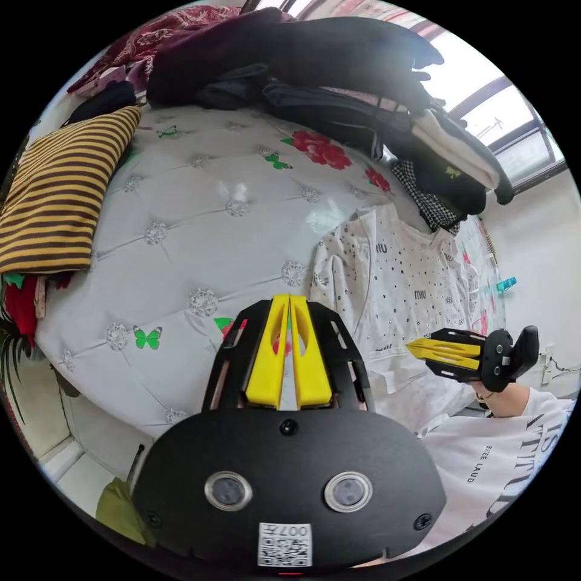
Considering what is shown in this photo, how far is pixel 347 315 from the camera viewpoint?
0.745ft

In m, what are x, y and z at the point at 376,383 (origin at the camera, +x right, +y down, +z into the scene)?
(0.134, 0.138, 0.227)

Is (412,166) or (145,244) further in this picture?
(412,166)

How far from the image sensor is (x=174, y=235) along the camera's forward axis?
0.585 ft

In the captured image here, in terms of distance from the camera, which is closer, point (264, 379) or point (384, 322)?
point (264, 379)

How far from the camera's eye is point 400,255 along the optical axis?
296 millimetres

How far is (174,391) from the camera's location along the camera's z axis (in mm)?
145

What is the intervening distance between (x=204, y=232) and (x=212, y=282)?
0.222ft

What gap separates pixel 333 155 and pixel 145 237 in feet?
1.307

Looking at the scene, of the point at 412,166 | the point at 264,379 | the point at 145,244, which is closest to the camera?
the point at 264,379

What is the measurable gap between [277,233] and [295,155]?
19.5 cm

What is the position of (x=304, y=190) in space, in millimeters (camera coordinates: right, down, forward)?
(21, -173, 251)

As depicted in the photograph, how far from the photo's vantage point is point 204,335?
17.3 cm

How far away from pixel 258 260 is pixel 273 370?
6.35 inches

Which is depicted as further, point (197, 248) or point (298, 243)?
point (298, 243)

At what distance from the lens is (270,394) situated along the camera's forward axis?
6.1 centimetres

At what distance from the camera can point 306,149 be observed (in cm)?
27.9

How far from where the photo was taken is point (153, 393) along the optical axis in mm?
135

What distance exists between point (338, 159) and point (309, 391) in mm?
432

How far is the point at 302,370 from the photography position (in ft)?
0.231

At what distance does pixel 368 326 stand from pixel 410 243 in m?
0.239

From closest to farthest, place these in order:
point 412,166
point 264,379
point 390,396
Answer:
point 264,379 < point 390,396 < point 412,166

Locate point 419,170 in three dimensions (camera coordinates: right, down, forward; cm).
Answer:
(33.7, -33.0, 29.8)
